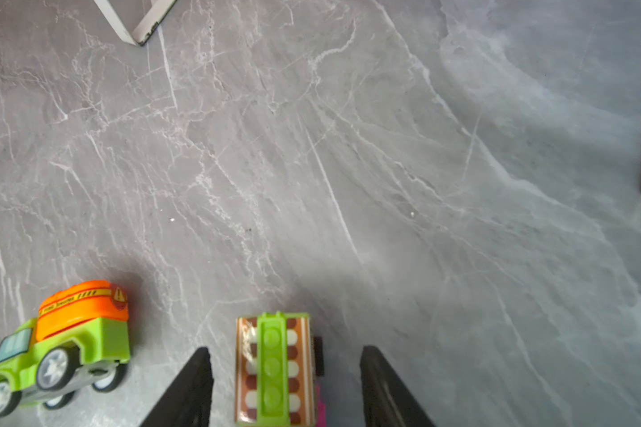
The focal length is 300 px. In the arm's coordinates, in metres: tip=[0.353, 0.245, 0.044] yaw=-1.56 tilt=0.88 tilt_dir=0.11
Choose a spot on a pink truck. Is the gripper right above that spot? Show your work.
Pink truck: pixel (276, 375)
Going straight down, the gripper lands at: (288, 364)
Error right in the picture ≈ -0.003 m
Error up in the picture ≈ -0.003 m
Picture right, in the arm's axes = (cos(yaw), sin(yaw)) = (cos(-1.56), sin(-1.56)) = (0.011, -1.000)
Picture up, in the arm's axes = (-sin(yaw), cos(yaw)) = (1.000, 0.011)
Move = error right × picture right + error up × picture up = -0.003 × (0.011, -1.000) + (-0.003) × (1.000, 0.011) = (-0.003, 0.003) m
New position = tip + move = (0.353, 0.245) + (-0.003, 0.003) = (0.350, 0.248) m
Distance to move = √((-0.003)² + 0.003²) = 0.004 m
Lined up (within 0.02 m)? 0.004 < 0.02, so yes
